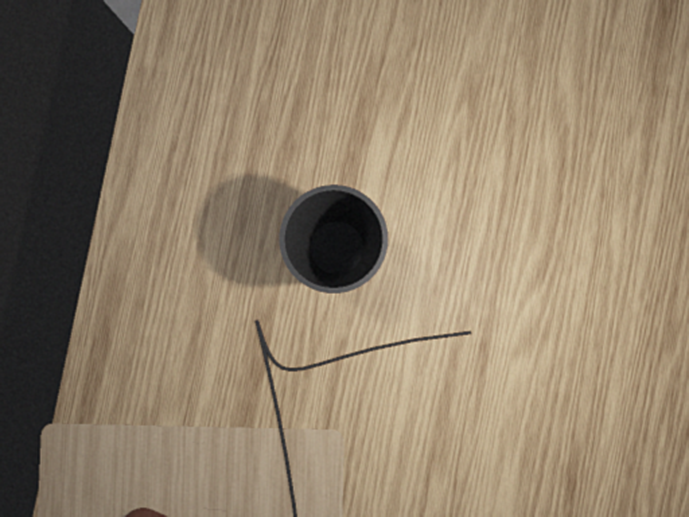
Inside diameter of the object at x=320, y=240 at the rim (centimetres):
8.0
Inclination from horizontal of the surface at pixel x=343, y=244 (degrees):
0
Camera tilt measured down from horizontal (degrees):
89
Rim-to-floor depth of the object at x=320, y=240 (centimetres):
13.7
